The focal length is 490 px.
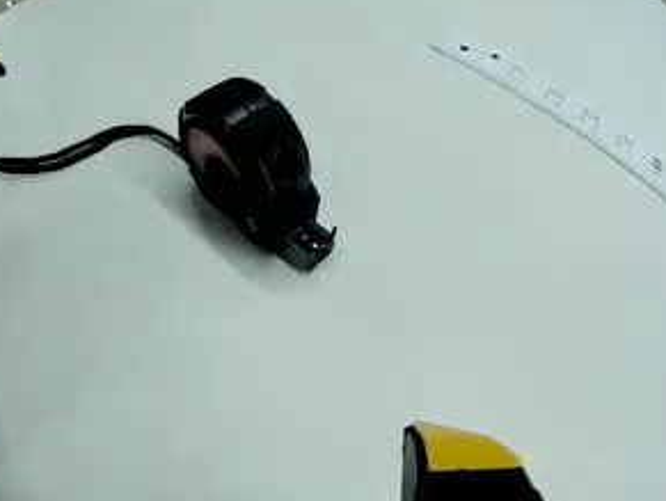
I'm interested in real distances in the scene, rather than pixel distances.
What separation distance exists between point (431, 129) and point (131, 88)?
0.842 feet

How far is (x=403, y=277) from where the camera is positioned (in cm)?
30.1

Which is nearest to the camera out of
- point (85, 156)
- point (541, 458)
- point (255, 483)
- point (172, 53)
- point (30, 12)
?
point (255, 483)

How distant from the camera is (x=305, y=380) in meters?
0.257

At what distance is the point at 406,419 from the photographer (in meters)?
0.252

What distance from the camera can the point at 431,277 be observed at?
30.3cm

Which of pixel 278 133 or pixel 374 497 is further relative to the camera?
pixel 278 133

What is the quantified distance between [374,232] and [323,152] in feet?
0.251

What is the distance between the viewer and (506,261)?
1.037 feet

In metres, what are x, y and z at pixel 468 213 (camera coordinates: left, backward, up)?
(-0.097, -0.335, 0.024)

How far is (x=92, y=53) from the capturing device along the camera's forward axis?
0.400m

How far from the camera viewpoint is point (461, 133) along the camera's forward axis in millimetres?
381

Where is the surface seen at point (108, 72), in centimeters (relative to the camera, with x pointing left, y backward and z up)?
(19.9, -38.5, 16.4)

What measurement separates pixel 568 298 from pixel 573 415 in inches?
3.16

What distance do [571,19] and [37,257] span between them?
66.7 cm

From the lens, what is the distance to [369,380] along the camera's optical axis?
262 millimetres

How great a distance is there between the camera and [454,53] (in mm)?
449

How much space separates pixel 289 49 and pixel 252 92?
0.193m

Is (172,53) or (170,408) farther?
(172,53)

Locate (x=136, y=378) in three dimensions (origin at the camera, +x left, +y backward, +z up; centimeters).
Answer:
(10.3, -24.2, -7.2)

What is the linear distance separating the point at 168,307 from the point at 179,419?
68 millimetres

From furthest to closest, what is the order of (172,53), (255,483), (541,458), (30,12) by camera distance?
(30,12) → (172,53) → (541,458) → (255,483)

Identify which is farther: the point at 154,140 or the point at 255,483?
the point at 154,140
